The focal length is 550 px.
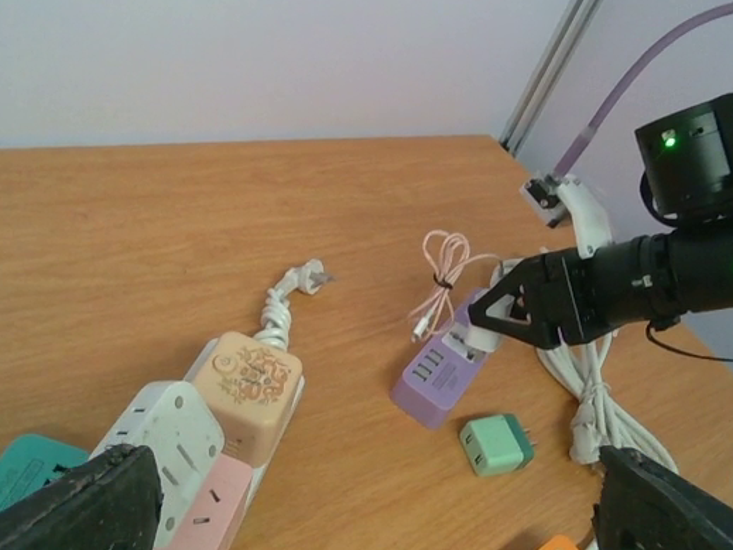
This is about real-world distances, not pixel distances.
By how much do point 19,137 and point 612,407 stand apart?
0.621 metres

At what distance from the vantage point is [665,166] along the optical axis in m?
0.322

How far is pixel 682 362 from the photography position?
2.001 feet

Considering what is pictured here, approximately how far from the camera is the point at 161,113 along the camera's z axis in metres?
0.601

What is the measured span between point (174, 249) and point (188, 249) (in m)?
0.013

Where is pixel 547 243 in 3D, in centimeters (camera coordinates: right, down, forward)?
(23.1, -4.0, 70.3)

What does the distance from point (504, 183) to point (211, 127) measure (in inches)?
15.97

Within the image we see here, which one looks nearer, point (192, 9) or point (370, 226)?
point (192, 9)

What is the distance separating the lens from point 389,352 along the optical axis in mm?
495

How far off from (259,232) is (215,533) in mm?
344

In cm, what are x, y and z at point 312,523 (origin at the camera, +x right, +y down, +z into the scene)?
(-3.6, 16.6, 36.7)

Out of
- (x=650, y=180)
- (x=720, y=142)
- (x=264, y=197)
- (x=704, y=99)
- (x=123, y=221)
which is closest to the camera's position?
(x=720, y=142)

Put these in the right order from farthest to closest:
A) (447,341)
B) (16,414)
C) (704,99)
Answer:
(704,99)
(447,341)
(16,414)

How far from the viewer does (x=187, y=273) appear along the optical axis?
19.44 inches

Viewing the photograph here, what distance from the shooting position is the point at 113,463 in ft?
0.271

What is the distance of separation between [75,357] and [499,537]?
337mm

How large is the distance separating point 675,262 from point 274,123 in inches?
19.42

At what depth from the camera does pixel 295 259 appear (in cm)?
54.9

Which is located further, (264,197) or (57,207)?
(264,197)

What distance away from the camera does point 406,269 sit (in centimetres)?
58.7

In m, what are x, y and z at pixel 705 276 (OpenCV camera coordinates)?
(0.201, 0.001, 0.324)

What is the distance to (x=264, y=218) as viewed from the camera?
0.580 metres

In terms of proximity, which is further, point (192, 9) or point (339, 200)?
point (339, 200)
